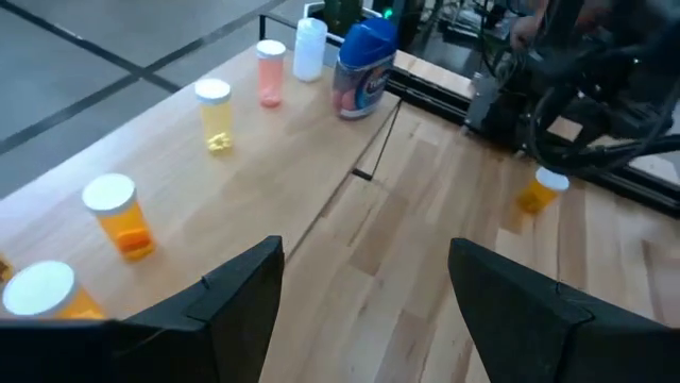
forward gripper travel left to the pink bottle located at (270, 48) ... 255 mm.
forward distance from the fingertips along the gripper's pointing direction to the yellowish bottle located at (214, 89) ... 184 mm.
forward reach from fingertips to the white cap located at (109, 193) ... 89 mm.
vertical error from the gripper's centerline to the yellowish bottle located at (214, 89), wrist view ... 40 mm up.
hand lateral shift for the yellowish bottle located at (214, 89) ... 112 mm left.
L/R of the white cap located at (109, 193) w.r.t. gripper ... Left.
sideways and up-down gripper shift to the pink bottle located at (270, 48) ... 79 mm left and 74 mm up.
